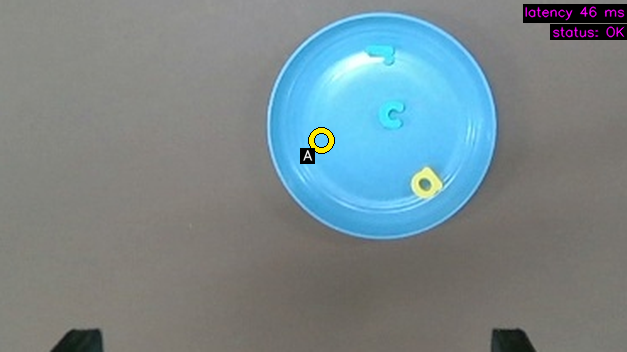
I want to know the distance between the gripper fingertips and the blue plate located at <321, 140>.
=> Looks like 16.7 inches.
